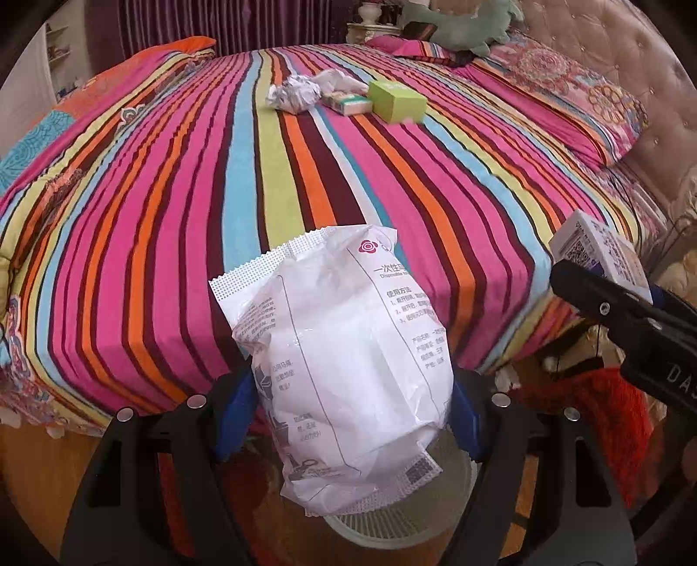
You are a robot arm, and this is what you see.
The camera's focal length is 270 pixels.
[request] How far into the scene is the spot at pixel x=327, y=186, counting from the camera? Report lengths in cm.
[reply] 23.7
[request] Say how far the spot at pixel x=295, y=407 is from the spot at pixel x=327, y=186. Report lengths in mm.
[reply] 204
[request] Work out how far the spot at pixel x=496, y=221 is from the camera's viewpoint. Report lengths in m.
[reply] 0.233
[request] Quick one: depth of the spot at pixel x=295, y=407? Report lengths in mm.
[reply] 79
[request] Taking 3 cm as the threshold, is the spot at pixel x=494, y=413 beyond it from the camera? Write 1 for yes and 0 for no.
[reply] 1
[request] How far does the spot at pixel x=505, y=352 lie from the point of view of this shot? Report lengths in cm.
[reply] 34.0
